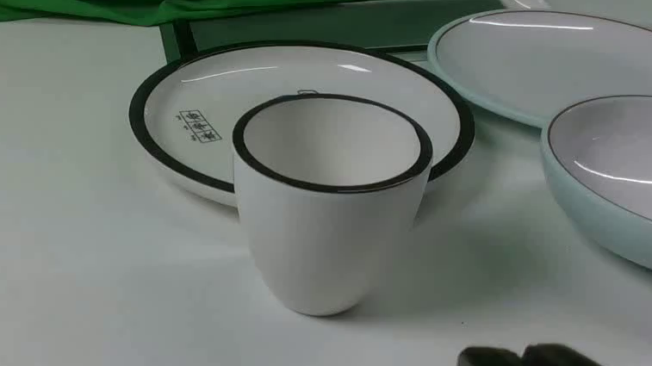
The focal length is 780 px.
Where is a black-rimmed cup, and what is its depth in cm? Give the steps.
Location: (330, 151)
Opposite edges: (331, 93), (336, 313)
Span in pixels = sqrt((336 - 331)^2 + (313 - 93)^2) = 220 px
Actual span ≈ 9.2 cm
Distance from the camera = focal length * actual span / span in pixels = 780 * 9.2 / 220 = 32.6 cm
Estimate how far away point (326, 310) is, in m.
0.321
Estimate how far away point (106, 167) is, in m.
0.424
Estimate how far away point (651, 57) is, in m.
0.517
